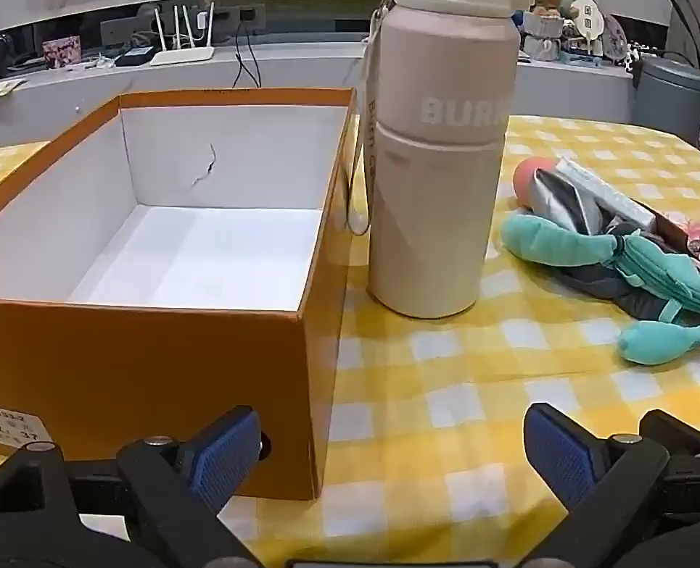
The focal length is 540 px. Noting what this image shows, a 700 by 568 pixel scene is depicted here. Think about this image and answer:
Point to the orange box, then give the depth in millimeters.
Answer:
(135, 264), 389 millimeters

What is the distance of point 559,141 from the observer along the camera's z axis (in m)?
0.63

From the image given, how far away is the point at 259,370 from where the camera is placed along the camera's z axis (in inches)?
7.36

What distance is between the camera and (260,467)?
22.4 centimetres

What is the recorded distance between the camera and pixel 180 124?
41.7 cm

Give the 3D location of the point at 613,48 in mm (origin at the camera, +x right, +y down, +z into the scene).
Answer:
(876, -805, 1562)

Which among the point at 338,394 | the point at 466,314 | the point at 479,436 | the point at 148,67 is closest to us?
the point at 479,436

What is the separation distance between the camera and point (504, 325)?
0.34 m

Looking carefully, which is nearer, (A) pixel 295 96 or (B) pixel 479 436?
(B) pixel 479 436

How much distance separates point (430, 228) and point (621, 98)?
1558 mm

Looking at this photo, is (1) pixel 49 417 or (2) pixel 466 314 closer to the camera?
(1) pixel 49 417

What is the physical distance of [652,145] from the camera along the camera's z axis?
64.4 cm

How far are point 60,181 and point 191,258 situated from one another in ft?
0.38

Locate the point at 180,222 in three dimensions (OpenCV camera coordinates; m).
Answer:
(-0.141, -0.050, 0.435)

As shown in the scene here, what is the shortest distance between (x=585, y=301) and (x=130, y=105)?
0.39m

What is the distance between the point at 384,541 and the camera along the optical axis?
22.7 cm

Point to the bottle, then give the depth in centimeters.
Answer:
[442,127], 26.9 centimeters

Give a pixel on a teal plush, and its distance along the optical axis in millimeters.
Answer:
(615,257), 360 millimeters

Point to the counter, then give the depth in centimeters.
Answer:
(447, 382), 29.9 centimeters

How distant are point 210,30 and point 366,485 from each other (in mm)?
1552

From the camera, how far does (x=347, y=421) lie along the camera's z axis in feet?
0.92
